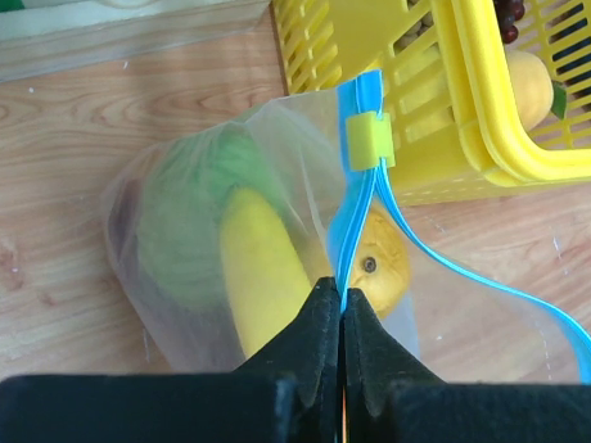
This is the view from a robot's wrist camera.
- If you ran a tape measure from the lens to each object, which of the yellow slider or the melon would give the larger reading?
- The melon
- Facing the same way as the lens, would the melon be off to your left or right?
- Left
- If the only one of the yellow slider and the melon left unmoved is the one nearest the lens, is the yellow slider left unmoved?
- Yes
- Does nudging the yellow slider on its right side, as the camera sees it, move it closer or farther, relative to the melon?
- Closer
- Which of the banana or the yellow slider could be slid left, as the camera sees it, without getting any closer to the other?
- The banana
